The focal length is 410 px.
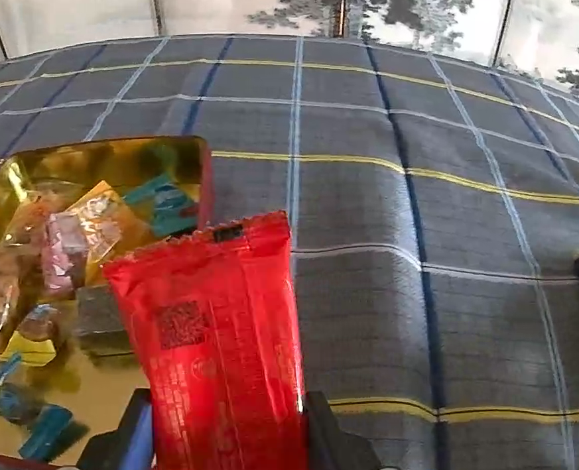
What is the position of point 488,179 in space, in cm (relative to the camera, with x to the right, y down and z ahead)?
(19.5, -5.8, 36.1)

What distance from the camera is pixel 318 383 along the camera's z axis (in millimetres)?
217

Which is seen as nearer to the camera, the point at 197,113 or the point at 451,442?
the point at 451,442

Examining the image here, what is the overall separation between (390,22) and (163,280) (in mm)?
1090

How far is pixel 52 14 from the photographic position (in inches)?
35.46

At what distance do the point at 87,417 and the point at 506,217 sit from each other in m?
0.36

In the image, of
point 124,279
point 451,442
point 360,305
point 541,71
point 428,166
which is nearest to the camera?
point 124,279

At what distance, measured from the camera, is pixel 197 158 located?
0.29 metres

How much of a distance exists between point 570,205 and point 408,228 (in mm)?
206

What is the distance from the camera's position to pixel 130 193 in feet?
0.94

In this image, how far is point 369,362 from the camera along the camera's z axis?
0.23 m

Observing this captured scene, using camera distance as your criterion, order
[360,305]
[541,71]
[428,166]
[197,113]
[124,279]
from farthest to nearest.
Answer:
[541,71] > [197,113] > [428,166] > [360,305] > [124,279]

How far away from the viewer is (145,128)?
386mm

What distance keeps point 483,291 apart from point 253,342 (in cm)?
22.4

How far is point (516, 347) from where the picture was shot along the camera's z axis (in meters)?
0.24

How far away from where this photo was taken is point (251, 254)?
11.3cm

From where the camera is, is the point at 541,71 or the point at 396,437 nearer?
the point at 396,437

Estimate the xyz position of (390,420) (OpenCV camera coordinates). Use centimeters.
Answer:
(5.9, 10.0, 20.3)

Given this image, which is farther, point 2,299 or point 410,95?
point 410,95

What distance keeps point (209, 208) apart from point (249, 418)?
20.8 centimetres

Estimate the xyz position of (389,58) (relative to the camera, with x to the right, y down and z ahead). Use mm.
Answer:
(155, -265, 555)

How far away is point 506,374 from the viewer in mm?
226

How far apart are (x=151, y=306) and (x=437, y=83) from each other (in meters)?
0.53
